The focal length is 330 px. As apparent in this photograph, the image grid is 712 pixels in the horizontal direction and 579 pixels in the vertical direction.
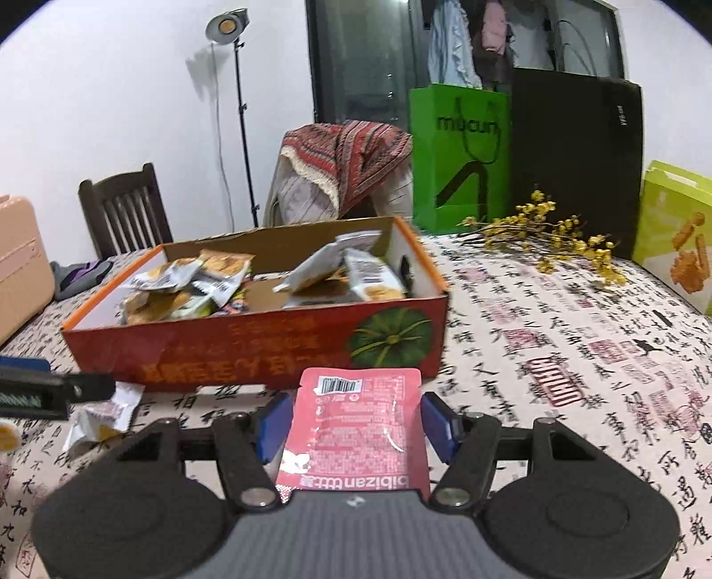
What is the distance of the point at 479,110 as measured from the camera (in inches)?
18.01

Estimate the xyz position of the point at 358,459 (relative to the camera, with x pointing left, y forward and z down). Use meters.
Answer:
(0.000, 0.119, 0.053)

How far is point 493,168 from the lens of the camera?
518 millimetres

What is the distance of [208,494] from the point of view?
0.172 feet

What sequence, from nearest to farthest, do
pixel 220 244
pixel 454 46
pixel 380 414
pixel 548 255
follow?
pixel 380 414 → pixel 220 244 → pixel 548 255 → pixel 454 46

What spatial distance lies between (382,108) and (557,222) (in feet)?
5.598

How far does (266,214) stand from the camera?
49.11 inches

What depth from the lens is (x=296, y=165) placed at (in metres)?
1.091

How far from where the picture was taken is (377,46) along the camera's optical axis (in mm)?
1508

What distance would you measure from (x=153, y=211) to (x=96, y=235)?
335mm

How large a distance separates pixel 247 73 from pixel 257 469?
76.49 inches

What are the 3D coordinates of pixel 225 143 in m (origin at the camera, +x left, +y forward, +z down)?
(0.712, 1.493, -0.955)

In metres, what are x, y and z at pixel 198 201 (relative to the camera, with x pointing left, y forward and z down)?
(0.821, 1.489, -0.618)

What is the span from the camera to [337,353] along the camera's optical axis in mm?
227

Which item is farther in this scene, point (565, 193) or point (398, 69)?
point (398, 69)

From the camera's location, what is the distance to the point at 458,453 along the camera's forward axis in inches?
2.89

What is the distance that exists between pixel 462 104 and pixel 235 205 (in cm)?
154.0

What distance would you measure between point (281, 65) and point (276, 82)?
119 mm

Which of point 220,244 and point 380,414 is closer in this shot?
point 380,414

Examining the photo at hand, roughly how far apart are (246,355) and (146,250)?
25.09 inches

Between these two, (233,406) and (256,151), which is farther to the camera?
(256,151)

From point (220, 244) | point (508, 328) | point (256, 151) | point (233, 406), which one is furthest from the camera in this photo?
point (256, 151)

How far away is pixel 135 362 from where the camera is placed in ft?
0.733
